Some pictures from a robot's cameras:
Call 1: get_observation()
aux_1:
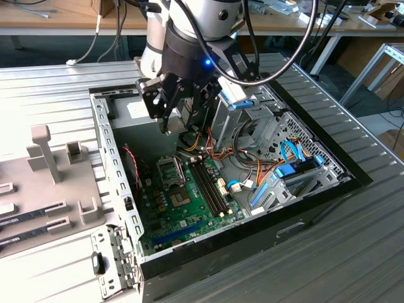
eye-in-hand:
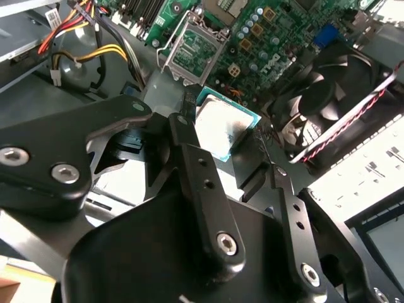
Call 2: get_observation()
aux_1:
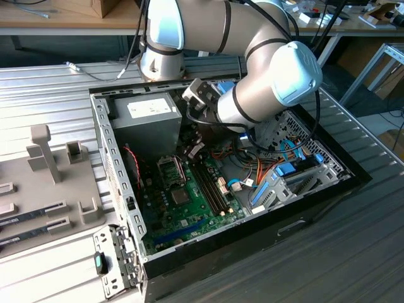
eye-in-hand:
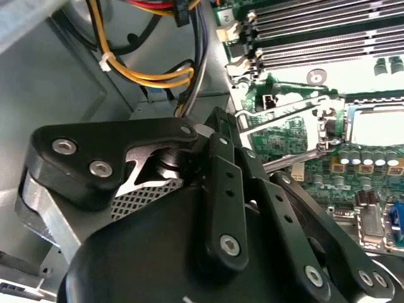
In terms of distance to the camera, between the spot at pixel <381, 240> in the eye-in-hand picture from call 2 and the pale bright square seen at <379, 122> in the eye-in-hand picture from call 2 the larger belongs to the spot at pixel <381, 240> in the eye-in-hand picture from call 2.
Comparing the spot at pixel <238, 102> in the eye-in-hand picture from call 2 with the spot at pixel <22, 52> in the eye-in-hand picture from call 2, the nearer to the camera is the spot at pixel <22, 52> in the eye-in-hand picture from call 2.
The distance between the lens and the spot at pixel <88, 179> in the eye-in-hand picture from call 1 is seven centimetres.
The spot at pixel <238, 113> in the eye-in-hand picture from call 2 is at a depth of nineteen centimetres.
